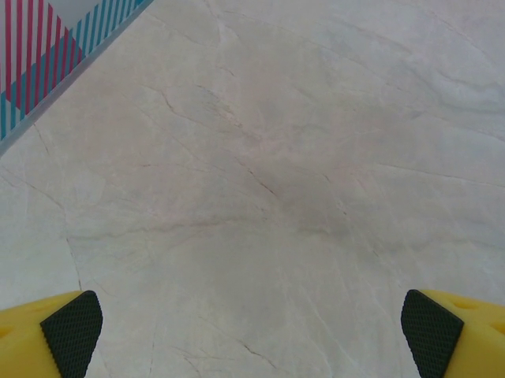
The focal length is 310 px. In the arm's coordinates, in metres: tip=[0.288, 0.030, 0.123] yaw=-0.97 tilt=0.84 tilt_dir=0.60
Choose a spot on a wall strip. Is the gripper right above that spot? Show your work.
Wall strip: at (47, 55)
Spot straight below the gripper: (250, 312)
Error right in the picture ≈ -0.188 m
Error up in the picture ≈ 0.226 m
Picture right, in the arm's axes = (cos(yaw), sin(yaw)) = (cos(-0.97), sin(-0.97)) = (0.565, -0.825)
Picture up, in the arm's axes = (-sin(yaw), cos(yaw)) = (0.825, 0.565)
Move = error right × picture right + error up × picture up = -0.188 × (0.565, -0.825) + 0.226 × (0.825, 0.565) = (0.080, 0.283) m
New position = tip + move = (0.288, 0.030) + (0.080, 0.283) = (0.368, 0.313) m
Length of the move = √(0.080² + 0.283²) = 0.294 m
Lined up (within 0.02 m)? 0.294 ≥ 0.02, so no
